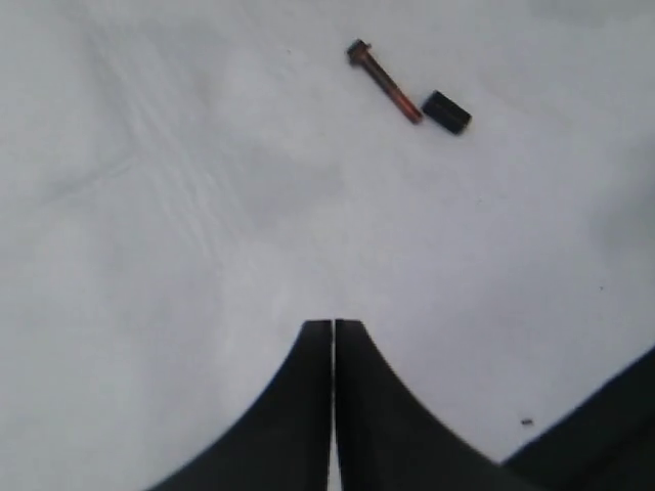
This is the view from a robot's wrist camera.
Operator: Would you say point 298,112 is behind point 628,88, depth-wise, from the camera's view?
Robot: no
Operator: How far off is point 628,88 from point 483,321?
Robot: 23.3 cm
Operator: Work out how far point 491,454 is from point 635,286.
Robot: 17.1 cm
Operator: i need the depth for point 635,286
Robot: 39.2 cm
